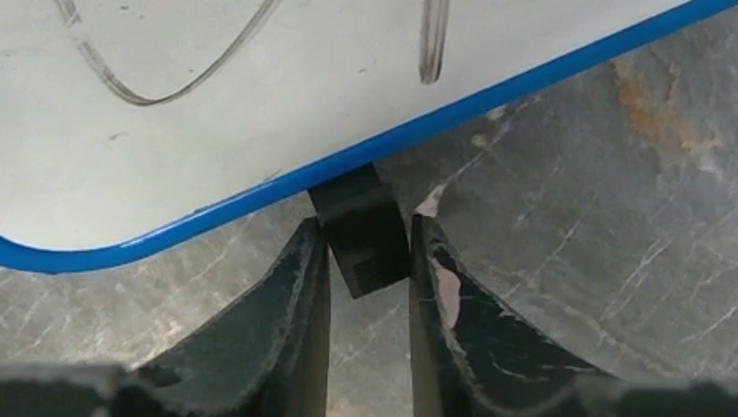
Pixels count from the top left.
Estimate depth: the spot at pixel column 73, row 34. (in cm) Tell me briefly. The depth is 9.8cm.
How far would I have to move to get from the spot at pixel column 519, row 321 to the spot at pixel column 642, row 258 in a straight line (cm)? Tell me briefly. ~8.0cm
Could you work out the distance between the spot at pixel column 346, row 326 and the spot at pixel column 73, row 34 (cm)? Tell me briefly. I'd say 8.9cm.
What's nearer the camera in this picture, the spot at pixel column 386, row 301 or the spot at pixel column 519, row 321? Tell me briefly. Looks like the spot at pixel column 519, row 321.
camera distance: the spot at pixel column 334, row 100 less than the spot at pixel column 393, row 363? Yes.
